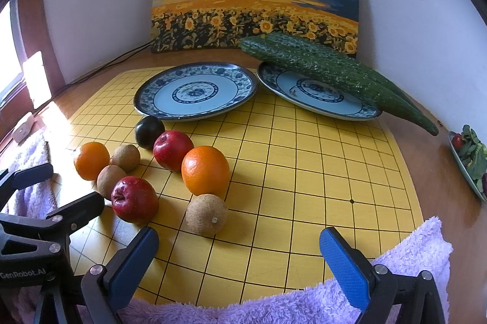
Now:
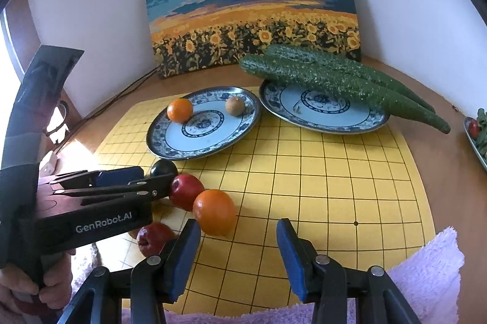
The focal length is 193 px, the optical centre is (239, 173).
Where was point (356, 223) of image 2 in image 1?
[351, 201]
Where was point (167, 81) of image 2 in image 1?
[159, 56]
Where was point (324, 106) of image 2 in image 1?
[319, 94]
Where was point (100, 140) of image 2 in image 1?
[81, 102]
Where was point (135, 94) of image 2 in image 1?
[125, 64]
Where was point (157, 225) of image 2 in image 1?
[138, 180]
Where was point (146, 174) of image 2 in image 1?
[128, 133]
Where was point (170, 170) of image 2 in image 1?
[157, 127]
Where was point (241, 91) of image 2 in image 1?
[238, 68]
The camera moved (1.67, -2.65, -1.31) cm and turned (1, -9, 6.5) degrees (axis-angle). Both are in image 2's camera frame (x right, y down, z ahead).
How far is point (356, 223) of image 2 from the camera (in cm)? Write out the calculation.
Same point in image 1: (351, 201)
Lens distortion: too large to triangulate
Depth by eye ~ 12.7 cm
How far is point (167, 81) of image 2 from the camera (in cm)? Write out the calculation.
Same point in image 1: (159, 56)
Lens distortion: too large to triangulate
Depth by eye ~ 39.9 cm
